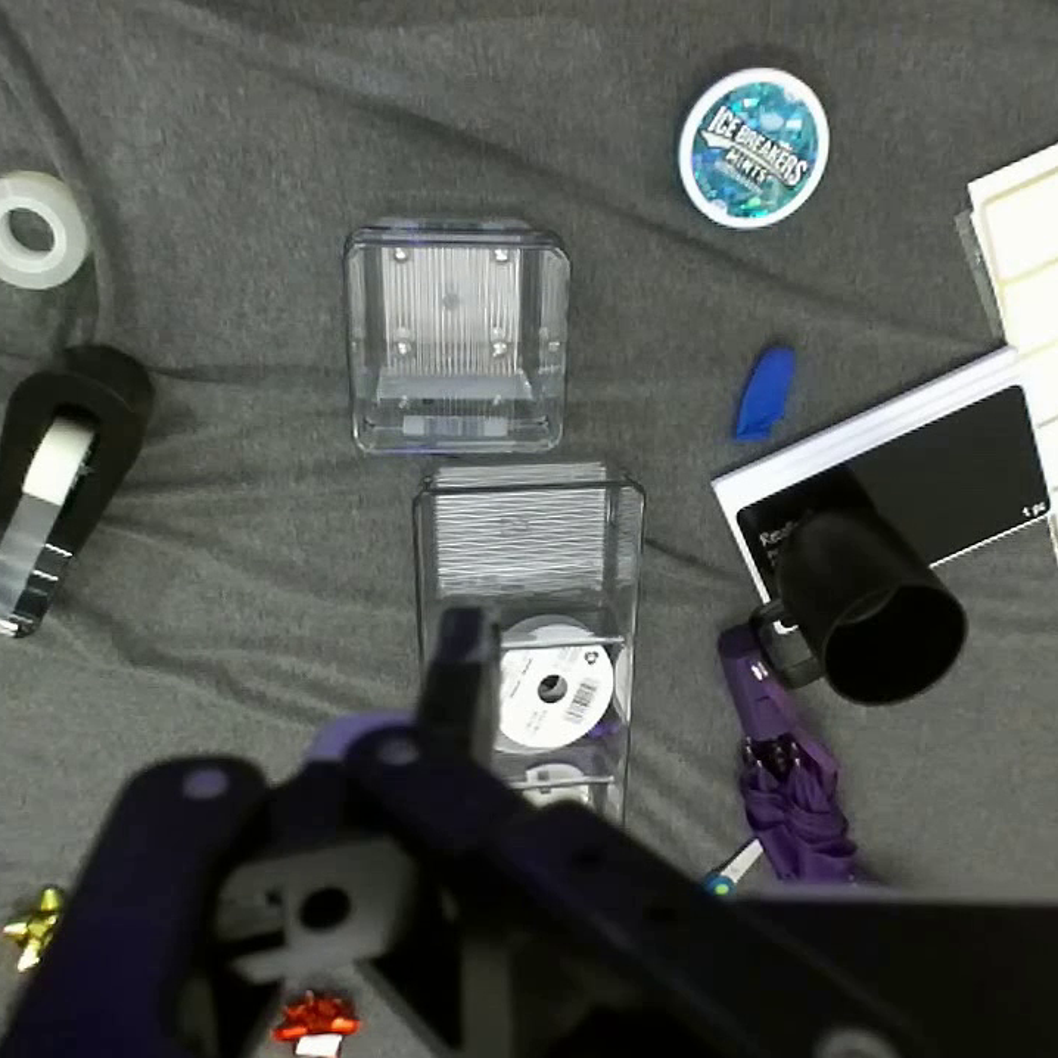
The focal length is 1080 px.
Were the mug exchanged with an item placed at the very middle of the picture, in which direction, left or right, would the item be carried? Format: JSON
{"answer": "right"}

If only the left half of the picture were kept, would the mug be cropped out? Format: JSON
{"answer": "yes"}

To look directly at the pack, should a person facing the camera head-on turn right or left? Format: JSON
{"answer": "left"}

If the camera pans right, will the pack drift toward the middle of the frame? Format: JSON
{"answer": "yes"}

